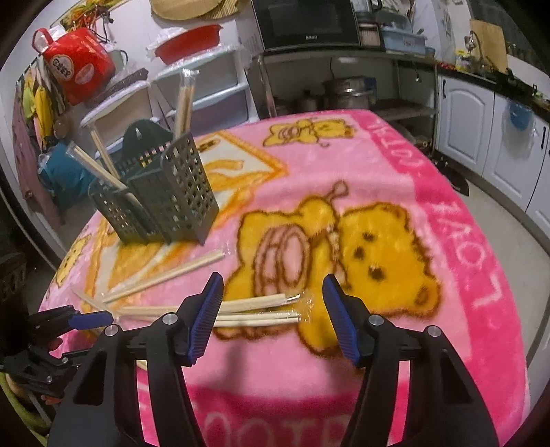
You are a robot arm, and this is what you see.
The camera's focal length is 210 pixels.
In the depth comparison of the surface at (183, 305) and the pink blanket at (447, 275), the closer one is the surface at (183, 305).
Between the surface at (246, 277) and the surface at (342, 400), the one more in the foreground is the surface at (342, 400).
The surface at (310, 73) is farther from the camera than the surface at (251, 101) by 23.6 centimetres.
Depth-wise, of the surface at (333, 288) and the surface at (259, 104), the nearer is the surface at (333, 288).
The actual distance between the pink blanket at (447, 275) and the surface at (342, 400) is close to 14.2 centimetres.
